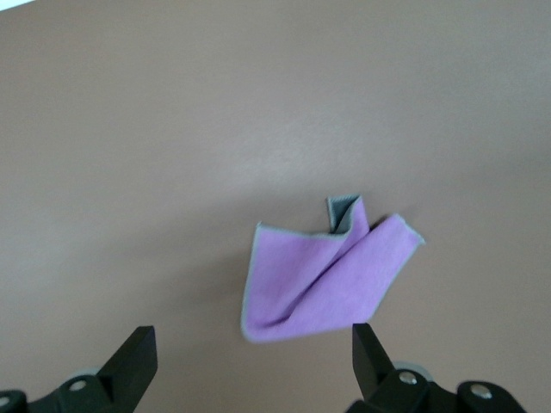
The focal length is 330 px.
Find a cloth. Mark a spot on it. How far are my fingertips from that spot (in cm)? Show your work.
Where the fingertips would meet: pixel (255, 329), depth ≈ 16.4 cm
Cloth: pixel (312, 283), depth ≈ 42.2 cm
Ahead = object depth - fingertip depth = 42.2 - 16.4 = 25.8 cm
Right of the fingertips ≈ 5.5 cm
Down from the fingertips ≈ 3.6 cm
Total distance = √(ahead² + right² + down²) = √(25.8² + 5.5² + 3.6²) = 26.6 cm
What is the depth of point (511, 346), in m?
0.434
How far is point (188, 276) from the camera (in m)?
0.420
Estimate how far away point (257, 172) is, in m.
0.414
